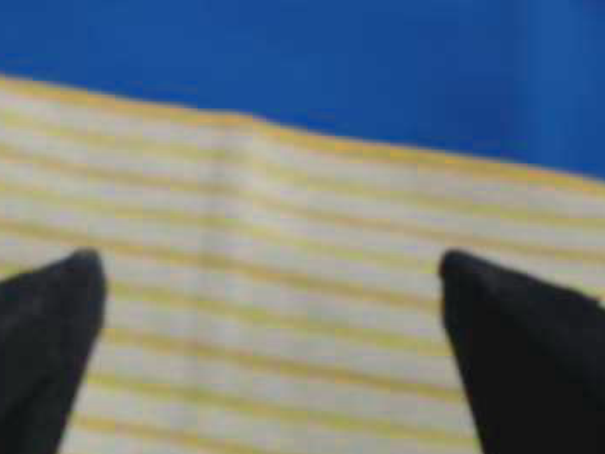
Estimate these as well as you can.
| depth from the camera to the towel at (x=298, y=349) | 30.2 cm |
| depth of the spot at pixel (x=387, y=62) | 35.7 cm |
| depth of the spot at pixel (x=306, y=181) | 32.9 cm |
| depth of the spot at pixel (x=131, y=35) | 34.6 cm |
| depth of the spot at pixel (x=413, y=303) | 31.5 cm |
